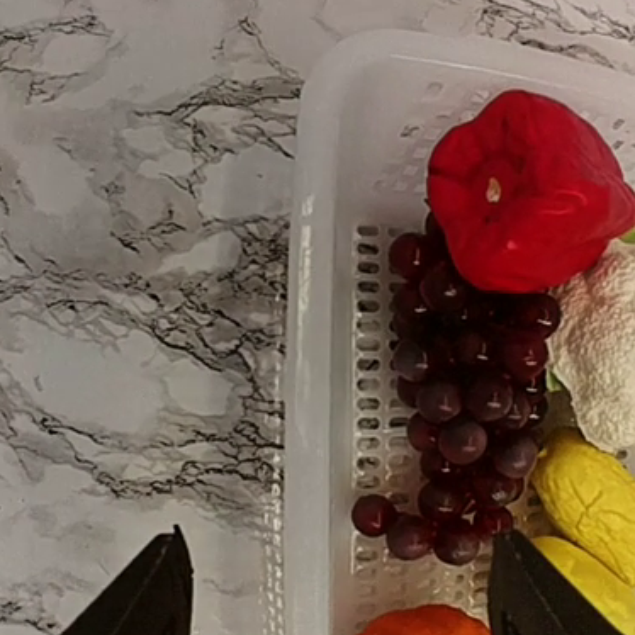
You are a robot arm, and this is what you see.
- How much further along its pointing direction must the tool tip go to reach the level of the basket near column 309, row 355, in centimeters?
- About 8 cm.
